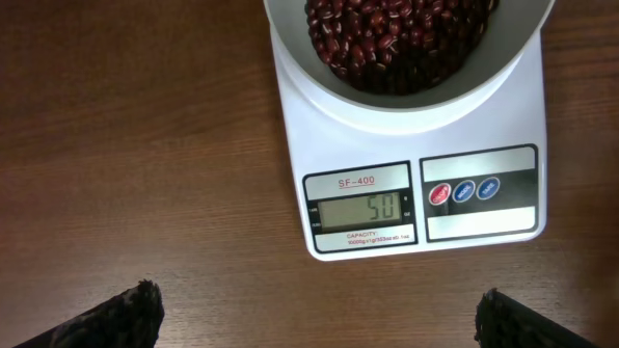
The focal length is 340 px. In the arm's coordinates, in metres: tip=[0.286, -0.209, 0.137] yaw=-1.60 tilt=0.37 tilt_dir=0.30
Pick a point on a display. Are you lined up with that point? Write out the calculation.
Display: at (370, 211)
Going straight down, the gripper lands at: (347, 218)
Gap right in the picture: about 0.015 m
Gap up in the picture: about 0.004 m
Picture right, in the arm's axes = (cos(yaw), sin(yaw)) = (cos(-1.60), sin(-1.60)) = (-0.029, -1.000)
Picture up, in the arm's axes = (-sin(yaw), cos(yaw)) = (1.000, -0.029)
Move = gap right * picture right + gap up * picture up = 0.015 * (-0.029, -1.000) + 0.004 * (1.000, -0.029) = (0.004, -0.015) m
New position = tip + move = (0.286, -0.209) + (0.004, -0.015) = (0.290, -0.224) m
Length of the move = sqrt(0.004^2 + (-0.015)^2) = 0.016 m
Lined up (within 0.02 m)? 0.016 < 0.02, so yes
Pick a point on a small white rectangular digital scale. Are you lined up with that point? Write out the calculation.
Small white rectangular digital scale: at (436, 190)
Going straight down, the gripper lands at: (347, 218)
Gap right in the picture: about 0.055 m
Gap up in the picture: about 0.020 m
Picture right, in the arm's axes = (cos(yaw), sin(yaw)) = (cos(-1.60), sin(-1.60)) = (-0.029, -1.000)
Picture up, in the arm's axes = (-sin(yaw), cos(yaw)) = (1.000, -0.029)
Move = gap right * picture right + gap up * picture up = 0.055 * (-0.029, -1.000) + 0.020 * (1.000, -0.029) = (0.018, -0.056) m
New position = tip + move = (0.286, -0.209) + (0.018, -0.056) = (0.304, -0.265) m
Length of the move = sqrt(0.018^2 + (-0.056)^2) = 0.059 m
Lined up (within 0.02 m)? 0.059 >= 0.02, so no
